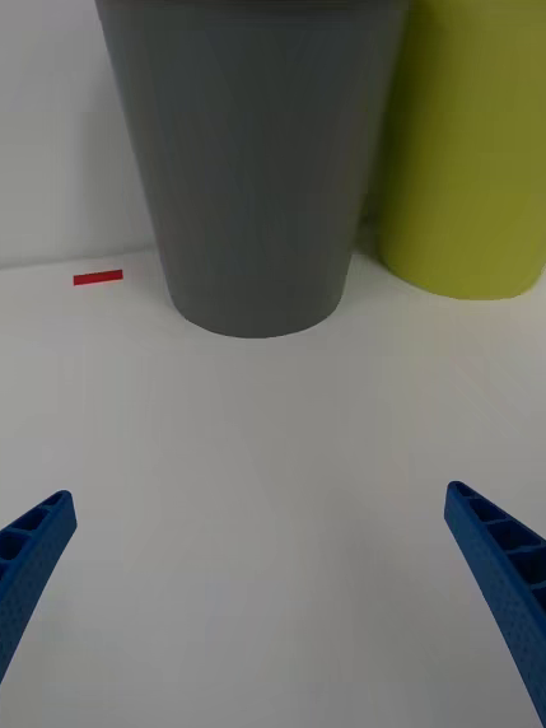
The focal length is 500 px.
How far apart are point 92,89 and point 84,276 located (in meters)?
0.160

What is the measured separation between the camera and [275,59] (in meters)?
0.256

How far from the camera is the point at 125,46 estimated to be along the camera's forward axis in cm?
27.3

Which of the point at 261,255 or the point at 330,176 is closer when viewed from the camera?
the point at 330,176

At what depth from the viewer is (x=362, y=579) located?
0.252 meters

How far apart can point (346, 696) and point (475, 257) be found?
13.26 inches

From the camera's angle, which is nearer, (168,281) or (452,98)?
(452,98)

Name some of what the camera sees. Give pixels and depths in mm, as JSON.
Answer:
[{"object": "gray bin", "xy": [257, 154], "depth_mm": 293}, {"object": "green bin", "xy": [483, 141], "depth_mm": 354}]

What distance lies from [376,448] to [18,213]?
1.246 feet

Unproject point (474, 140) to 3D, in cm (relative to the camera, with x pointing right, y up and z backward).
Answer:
(14.4, 16.0, -35.7)

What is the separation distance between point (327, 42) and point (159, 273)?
270mm

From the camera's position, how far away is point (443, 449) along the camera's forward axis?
0.316 metres

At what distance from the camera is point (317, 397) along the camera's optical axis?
0.350 m

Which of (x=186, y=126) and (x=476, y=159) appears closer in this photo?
(x=186, y=126)

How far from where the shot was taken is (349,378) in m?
0.365

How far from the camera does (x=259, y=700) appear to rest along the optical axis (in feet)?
0.695

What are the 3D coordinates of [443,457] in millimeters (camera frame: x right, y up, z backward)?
(105, -58, -311)

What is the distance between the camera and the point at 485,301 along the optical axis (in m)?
0.444
